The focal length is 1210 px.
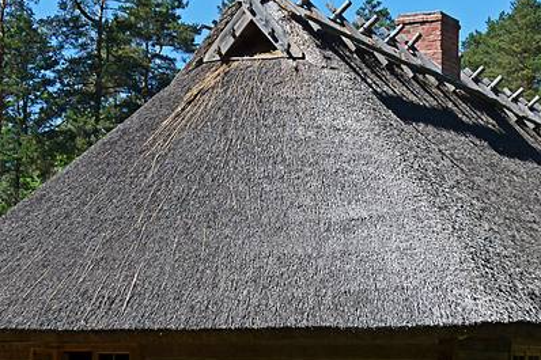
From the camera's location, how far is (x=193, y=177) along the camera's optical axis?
18003 millimetres

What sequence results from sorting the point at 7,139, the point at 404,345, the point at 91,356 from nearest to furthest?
the point at 404,345, the point at 91,356, the point at 7,139

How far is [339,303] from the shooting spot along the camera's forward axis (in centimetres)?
1474

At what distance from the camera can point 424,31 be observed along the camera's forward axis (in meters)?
25.1

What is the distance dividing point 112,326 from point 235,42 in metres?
6.91

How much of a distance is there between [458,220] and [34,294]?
19.4 ft

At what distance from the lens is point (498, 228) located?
16148 millimetres

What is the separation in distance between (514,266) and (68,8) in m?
33.4

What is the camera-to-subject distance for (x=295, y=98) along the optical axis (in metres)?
19.0

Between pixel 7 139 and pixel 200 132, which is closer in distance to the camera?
pixel 200 132

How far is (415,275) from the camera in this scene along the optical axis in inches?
581

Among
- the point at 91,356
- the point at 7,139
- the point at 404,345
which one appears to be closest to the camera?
the point at 404,345

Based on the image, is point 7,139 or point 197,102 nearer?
point 197,102

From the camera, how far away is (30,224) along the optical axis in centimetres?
1871

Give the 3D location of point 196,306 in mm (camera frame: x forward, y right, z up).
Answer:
(15511, -950, -1620)

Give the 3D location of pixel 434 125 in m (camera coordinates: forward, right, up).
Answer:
(19.92, 2.68, 0.89)

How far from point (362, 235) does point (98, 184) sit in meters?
5.17

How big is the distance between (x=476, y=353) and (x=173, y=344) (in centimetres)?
420

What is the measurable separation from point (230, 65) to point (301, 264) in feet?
19.9

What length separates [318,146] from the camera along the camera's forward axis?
58.2 ft

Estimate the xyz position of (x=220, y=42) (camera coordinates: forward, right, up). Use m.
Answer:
(21.03, -0.85, 2.36)

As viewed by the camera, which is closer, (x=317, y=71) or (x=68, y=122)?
(x=317, y=71)

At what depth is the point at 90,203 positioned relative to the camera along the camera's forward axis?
1856 centimetres
